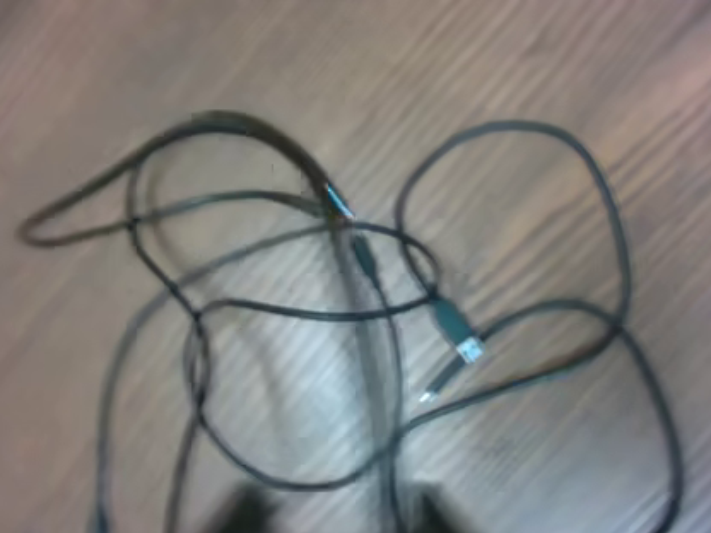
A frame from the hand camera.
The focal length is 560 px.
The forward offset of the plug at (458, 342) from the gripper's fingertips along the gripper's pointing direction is 227 mm.
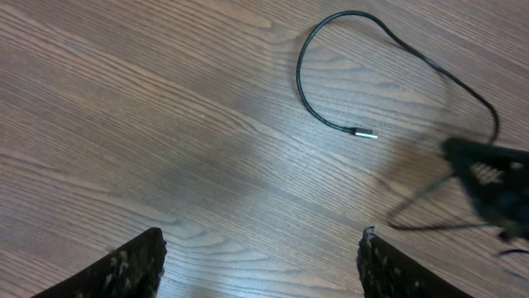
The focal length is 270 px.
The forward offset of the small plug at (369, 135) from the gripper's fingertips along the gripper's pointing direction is 258 mm.
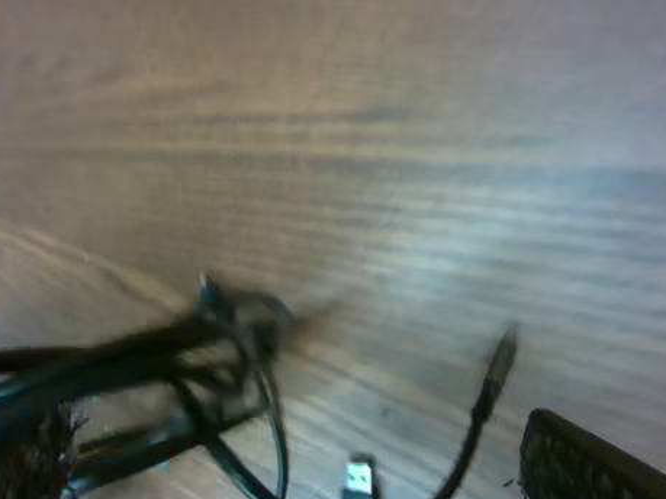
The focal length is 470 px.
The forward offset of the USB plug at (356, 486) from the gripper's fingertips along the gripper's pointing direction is 87 mm.
